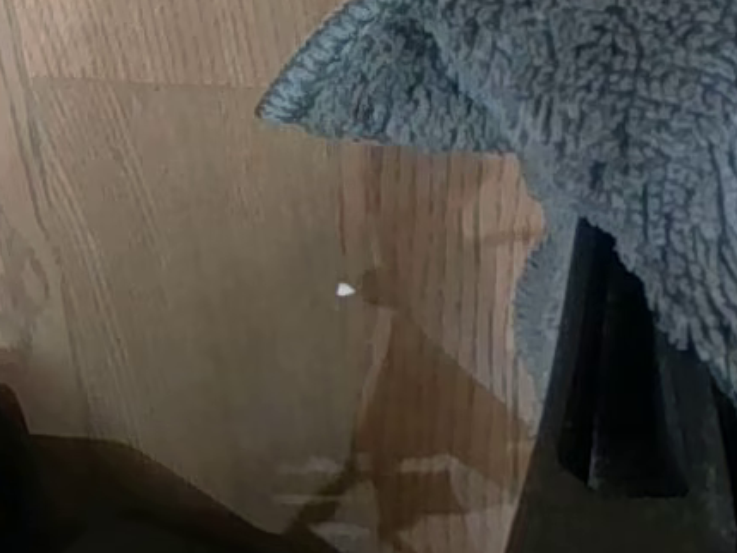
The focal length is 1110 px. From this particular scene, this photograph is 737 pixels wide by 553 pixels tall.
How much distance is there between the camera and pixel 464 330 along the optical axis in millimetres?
518

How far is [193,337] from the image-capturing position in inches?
21.60

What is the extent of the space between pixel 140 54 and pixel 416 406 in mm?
202

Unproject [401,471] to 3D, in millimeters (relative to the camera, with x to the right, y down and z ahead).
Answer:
(18, 94, 563)

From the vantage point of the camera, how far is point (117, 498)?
60.3cm

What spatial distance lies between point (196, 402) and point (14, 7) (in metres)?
0.20

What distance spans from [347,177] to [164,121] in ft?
0.26

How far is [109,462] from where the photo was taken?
0.59 meters

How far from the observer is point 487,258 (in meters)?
0.50

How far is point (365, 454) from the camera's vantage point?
1.843 ft

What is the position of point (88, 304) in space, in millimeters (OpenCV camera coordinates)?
(-125, 11, 551)

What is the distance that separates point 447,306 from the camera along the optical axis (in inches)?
20.24

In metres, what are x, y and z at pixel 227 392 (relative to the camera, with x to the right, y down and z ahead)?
(-0.064, 0.053, 0.560)

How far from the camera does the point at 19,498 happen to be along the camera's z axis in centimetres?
58.9

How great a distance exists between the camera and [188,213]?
1.698 ft
